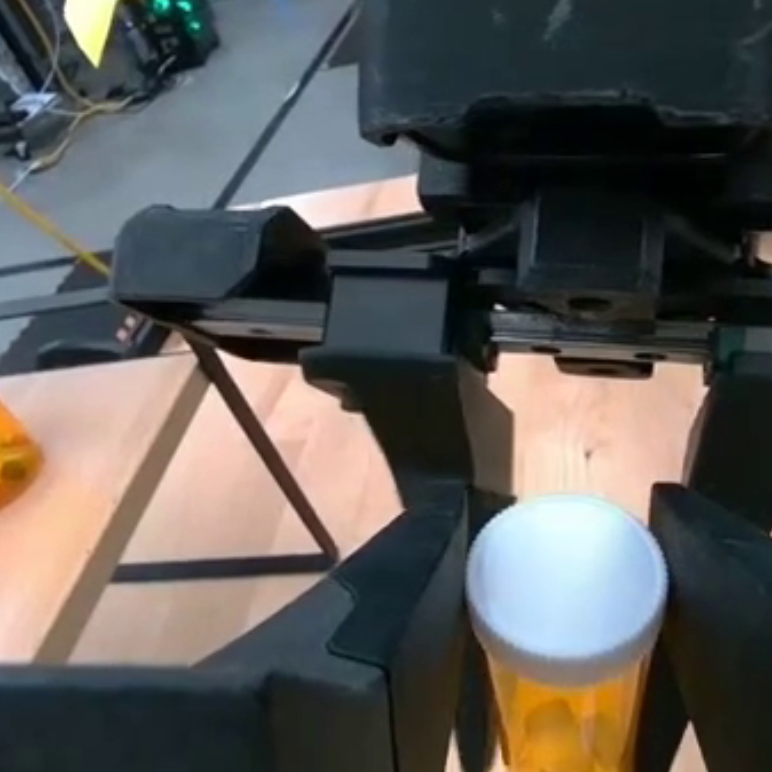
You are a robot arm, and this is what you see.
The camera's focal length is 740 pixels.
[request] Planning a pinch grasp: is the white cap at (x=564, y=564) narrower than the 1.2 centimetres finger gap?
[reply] No
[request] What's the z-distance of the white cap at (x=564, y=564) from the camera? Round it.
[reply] Around 10 centimetres
